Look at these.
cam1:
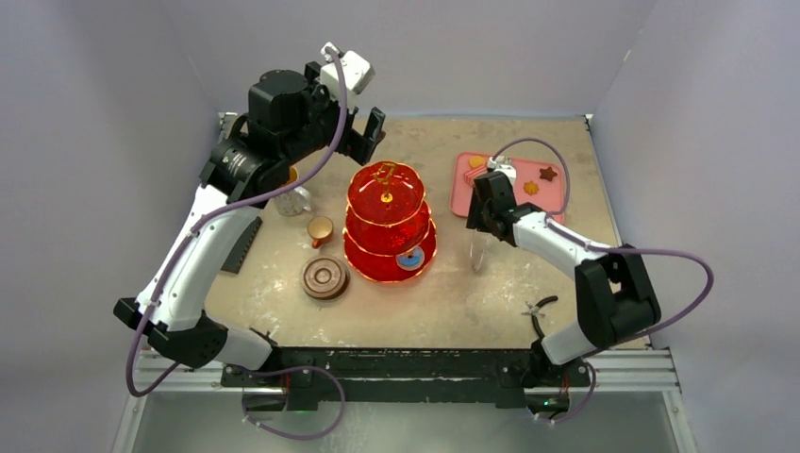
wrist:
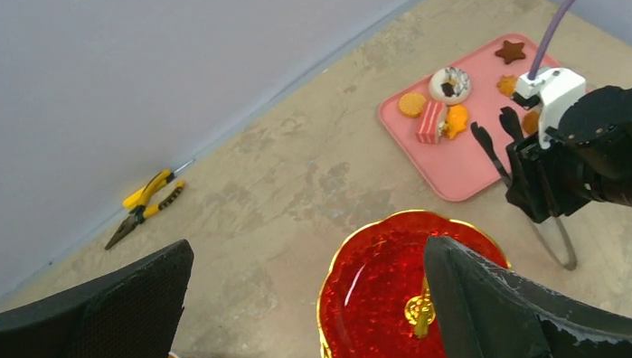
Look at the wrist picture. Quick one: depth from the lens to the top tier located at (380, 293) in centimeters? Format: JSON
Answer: {"estimate_cm": 32.1}
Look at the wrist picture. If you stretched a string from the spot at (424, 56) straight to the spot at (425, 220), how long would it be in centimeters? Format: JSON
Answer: {"estimate_cm": 47.3}
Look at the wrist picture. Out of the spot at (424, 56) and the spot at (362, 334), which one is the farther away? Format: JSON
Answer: {"estimate": "spot at (424, 56)"}
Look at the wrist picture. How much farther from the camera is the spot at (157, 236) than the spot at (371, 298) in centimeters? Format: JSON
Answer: {"estimate_cm": 32.9}
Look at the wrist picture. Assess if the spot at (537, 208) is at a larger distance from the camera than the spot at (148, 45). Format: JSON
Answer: {"estimate": false}
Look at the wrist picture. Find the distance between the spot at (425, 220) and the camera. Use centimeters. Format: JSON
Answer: {"estimate_cm": 32.2}
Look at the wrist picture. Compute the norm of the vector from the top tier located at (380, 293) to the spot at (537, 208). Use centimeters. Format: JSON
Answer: {"estimate_cm": 22.8}
